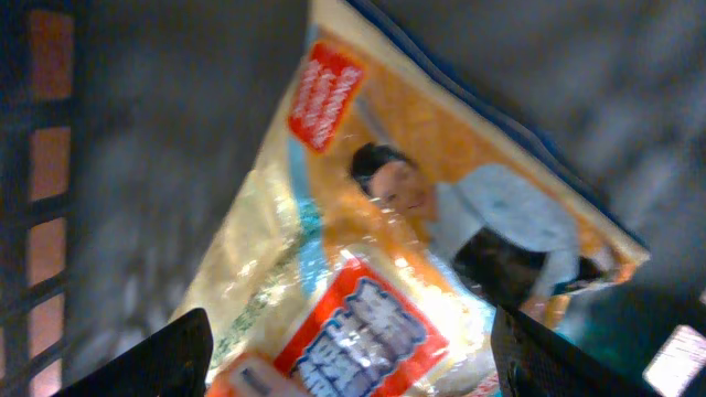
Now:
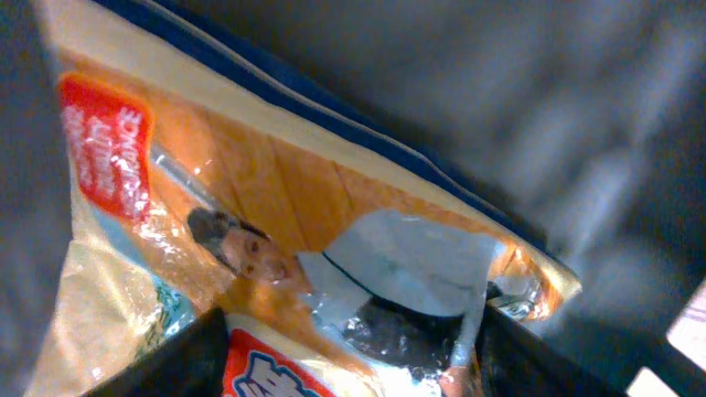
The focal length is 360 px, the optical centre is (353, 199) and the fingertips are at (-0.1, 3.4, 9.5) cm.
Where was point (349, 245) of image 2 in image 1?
[471, 183]
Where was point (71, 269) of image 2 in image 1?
[245, 192]
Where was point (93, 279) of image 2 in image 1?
[261, 204]
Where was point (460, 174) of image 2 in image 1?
[557, 151]
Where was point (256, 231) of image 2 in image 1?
[409, 163]
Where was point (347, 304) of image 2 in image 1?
[466, 225]
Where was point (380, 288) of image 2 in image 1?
[492, 219]
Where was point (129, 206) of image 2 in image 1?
[317, 137]
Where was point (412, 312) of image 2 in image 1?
[511, 243]
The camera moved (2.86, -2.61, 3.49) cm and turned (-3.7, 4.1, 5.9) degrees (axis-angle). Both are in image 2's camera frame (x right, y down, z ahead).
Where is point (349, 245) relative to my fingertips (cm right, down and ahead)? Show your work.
Same point in image 1: (471, 183)
Lens distortion: small
Without the rotation = (471, 183) rotated by (3.7, -4.1, -5.9) degrees = (440, 150)
Shift in y = 150 - 245 = -95 px
Pixels from centre = 150 - 199 = -49 px
Depth = (focal length * move down - pixels from centre * move ahead) / shift = (360 * (-2.61) - (-49) * 3.49) / (-95) = (-939.6 - (-171.01)) / (-95) = -768.59 / (-95) = 8.1 cm
Right of the camera = (x - centre x) * depth / focal length = (349 - 353) * 8.1 / 360 = -0.1 cm
Down from the camera = (y - centre y) * depth / focal length = (245 - 199) * 8.1 / 360 = 1.0 cm
From the fingertips = (right, down, depth) - fingertips = (-0.1, 1.0, 8.1) - (-0.1, 3.4, 9.5) = (0.0, -2.4, -1.4) cm
Would closing now pinch that exact spot? no
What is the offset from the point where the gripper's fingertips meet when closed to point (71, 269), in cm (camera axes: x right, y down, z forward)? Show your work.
Same point in image 1: (245, 192)
Lens distortion: small
Without the rotation = (245, 192) rotated by (3.7, -4.1, -5.9) degrees = (215, 181)
Shift in x = 215 - 71 = 144 px
Pixels from centre = 215 - 353 = -138 px
Depth = (focal length * move right - pixels from centre * move ahead) / shift = (360 * 2.86 - (-138) * 3.49) / 144 = (1029.6 - (-481.62)) / 144 = 1511.22 / 144 = 10.5 cm
Right of the camera: about -8.4 cm
Down from the camera: about 2.1 cm
From the fingertips = (right, down, depth) - fingertips = (-8.4, 2.1, 10.5) - (-0.1, 3.4, 9.5) = (-8.3, -1.3, 1.0) cm
Would closing now pinch that exact spot? no
